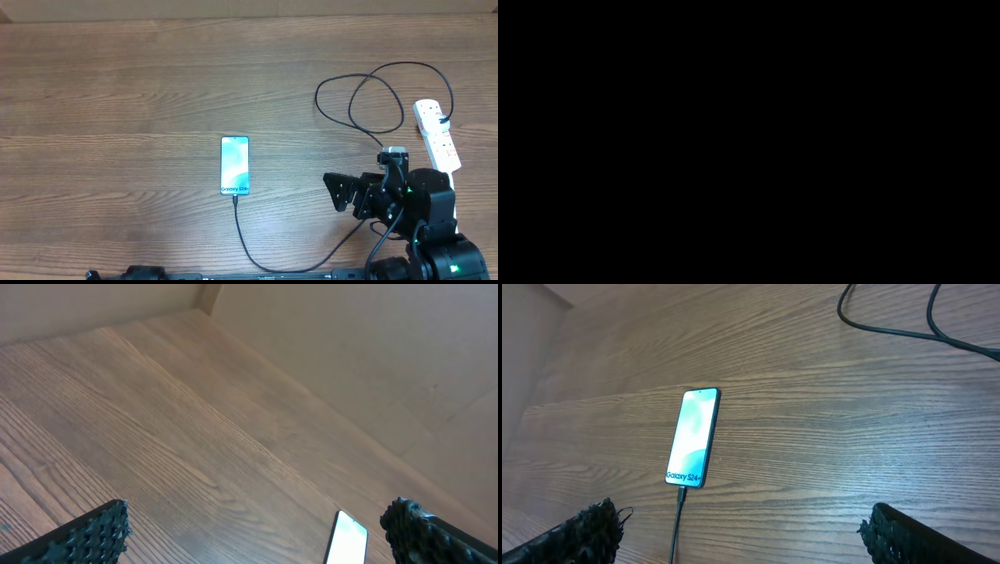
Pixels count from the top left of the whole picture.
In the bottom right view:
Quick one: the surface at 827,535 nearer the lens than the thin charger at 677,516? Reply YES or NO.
YES.

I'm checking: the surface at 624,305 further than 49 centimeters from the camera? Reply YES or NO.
YES.

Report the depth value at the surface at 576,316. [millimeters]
It's about 843 millimeters away.

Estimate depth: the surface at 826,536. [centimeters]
That's 26.9 centimeters.

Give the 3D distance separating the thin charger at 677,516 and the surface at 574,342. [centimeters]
They're about 71.2 centimeters apart.

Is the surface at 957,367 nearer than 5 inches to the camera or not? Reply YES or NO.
NO.

